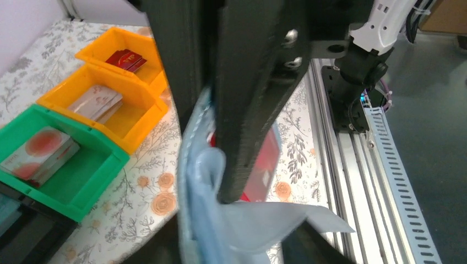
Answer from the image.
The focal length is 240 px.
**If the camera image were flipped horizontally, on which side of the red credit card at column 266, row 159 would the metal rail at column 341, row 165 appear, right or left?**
left

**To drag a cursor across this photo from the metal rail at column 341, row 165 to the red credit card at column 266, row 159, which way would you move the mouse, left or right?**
left

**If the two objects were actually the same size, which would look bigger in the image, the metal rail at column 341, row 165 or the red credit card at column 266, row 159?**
the red credit card

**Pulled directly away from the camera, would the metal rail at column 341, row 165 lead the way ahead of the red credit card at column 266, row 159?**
yes

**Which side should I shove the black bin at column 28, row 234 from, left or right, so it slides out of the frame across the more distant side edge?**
left

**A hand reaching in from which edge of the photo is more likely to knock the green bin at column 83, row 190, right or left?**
left

